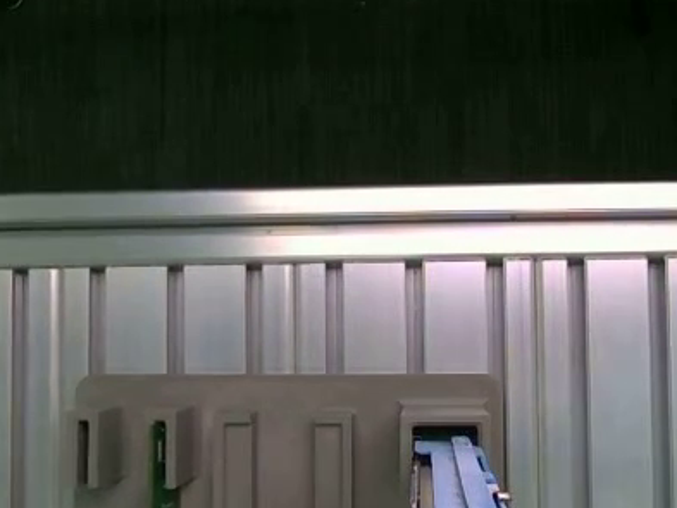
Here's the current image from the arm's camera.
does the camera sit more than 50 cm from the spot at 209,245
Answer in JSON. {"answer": false}
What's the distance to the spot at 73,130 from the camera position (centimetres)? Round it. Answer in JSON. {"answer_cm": 128}
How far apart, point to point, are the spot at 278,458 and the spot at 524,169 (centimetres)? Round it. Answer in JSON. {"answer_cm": 94}
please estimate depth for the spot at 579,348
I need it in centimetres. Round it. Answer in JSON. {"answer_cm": 32}
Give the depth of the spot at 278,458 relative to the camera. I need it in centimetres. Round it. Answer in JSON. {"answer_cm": 32}
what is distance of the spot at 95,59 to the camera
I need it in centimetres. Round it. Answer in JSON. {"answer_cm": 129}
